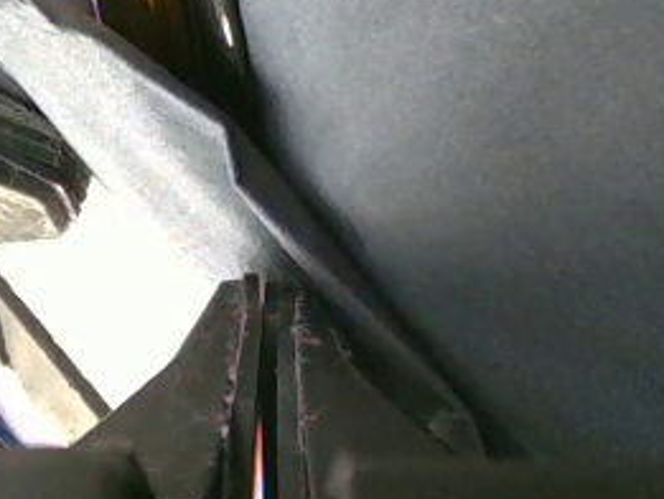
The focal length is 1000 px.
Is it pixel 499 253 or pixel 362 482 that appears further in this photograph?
pixel 499 253

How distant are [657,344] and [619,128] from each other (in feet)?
0.073

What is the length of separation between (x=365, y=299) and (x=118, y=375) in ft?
0.679

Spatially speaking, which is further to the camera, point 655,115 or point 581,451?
point 581,451

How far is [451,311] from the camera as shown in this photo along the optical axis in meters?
0.117

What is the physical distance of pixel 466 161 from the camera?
3.84 inches

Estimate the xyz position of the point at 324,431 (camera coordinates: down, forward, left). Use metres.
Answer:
(0.016, 0.090, 0.001)

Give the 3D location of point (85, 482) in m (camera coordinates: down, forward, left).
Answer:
(0.009, 0.041, 0.010)

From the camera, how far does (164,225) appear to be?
16.1 cm

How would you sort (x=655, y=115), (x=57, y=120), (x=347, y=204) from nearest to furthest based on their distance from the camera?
(x=655, y=115) → (x=347, y=204) → (x=57, y=120)

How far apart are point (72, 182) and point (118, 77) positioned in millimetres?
46

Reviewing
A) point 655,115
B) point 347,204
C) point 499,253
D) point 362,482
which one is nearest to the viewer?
point 362,482

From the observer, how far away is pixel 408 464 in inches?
1.58

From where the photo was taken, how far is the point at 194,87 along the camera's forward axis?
0.437 feet

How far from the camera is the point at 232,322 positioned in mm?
123

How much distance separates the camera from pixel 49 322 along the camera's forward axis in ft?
1.226

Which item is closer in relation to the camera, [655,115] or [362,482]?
[362,482]

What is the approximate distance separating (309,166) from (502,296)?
0.032 meters

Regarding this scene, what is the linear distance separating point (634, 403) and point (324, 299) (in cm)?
4.6

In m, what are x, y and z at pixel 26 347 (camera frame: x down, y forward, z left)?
(0.045, 0.463, 0.143)

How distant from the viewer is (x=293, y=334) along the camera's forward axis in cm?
11.7

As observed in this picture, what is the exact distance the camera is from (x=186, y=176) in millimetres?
140

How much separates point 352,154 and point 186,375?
32 mm
